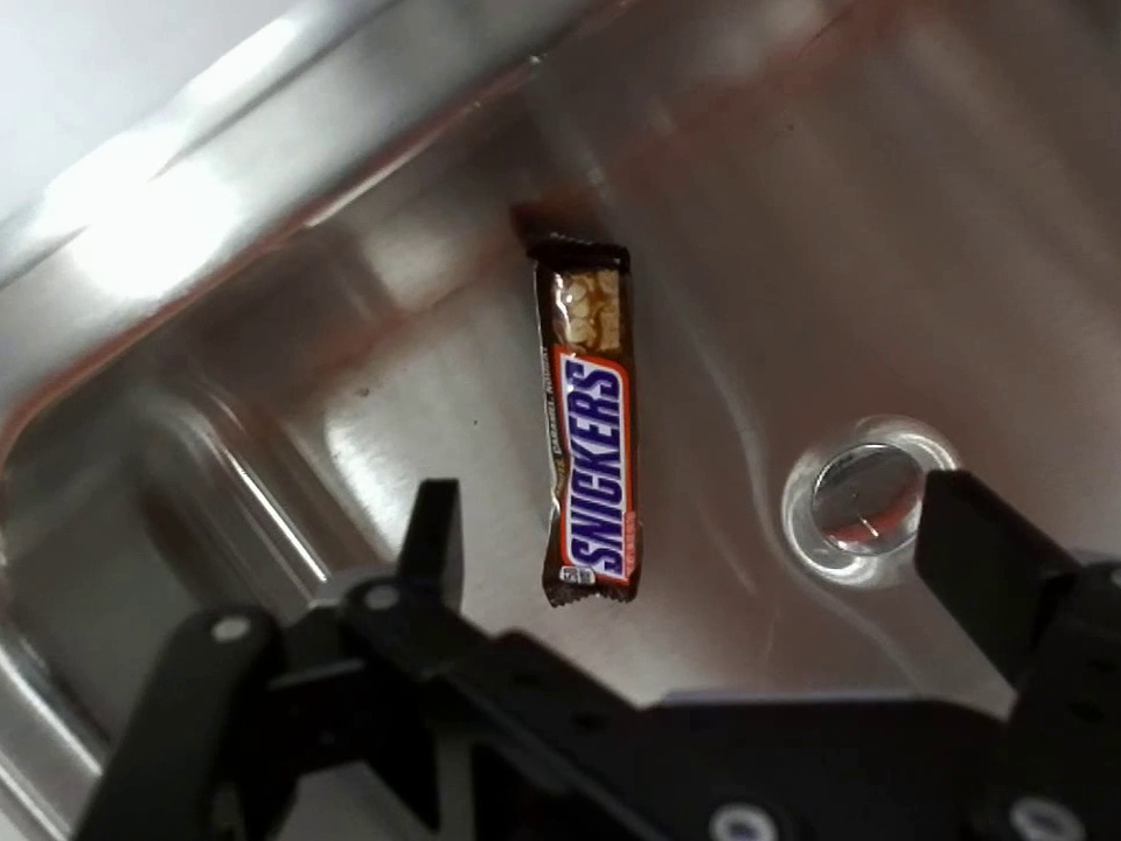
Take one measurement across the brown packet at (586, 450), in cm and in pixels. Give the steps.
Physical span: about 12.2 cm
Edge pixels: (578, 241), (593, 593)
Span in pixels = sqrt((593 - 578)^2 + (593 - 241)^2) = 352 px
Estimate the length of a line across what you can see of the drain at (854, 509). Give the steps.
Physical span: about 6.7 cm
Edge pixels: (823, 577), (898, 417)
Span in pixels = sqrt((898 - 823)^2 + (577 - 417)^2) = 177 px
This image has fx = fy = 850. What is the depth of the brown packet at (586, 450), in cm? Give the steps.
Depth = focal length * physical span / span in pixels = 850 * 12.2 / 352 = 29.5 cm
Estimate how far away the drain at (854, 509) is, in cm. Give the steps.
Depth = focal length * physical span / span in pixels = 850 * 6.7 / 177 = 32.2 cm
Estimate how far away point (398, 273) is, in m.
0.296
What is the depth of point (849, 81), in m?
0.279
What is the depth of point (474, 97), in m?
0.176
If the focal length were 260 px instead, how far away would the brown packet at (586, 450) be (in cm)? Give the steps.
Depth = focal length * physical span / span in pixels = 260 * 12.2 / 352 = 9.0 cm
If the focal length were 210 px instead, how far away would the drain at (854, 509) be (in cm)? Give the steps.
Depth = focal length * physical span / span in pixels = 210 * 6.7 / 177 = 7.9 cm
